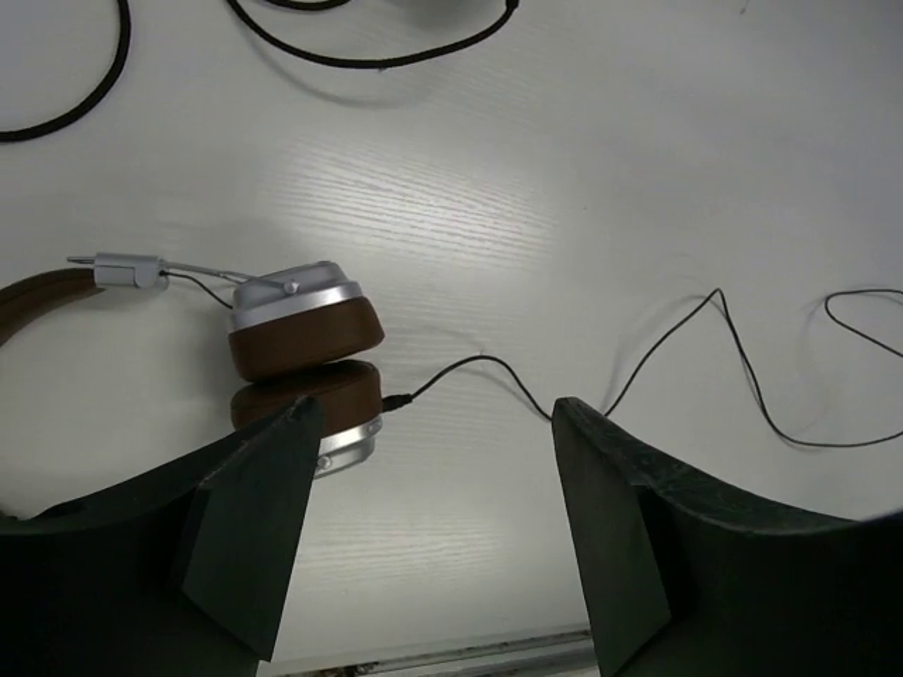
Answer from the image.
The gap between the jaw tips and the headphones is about 0.12 m.
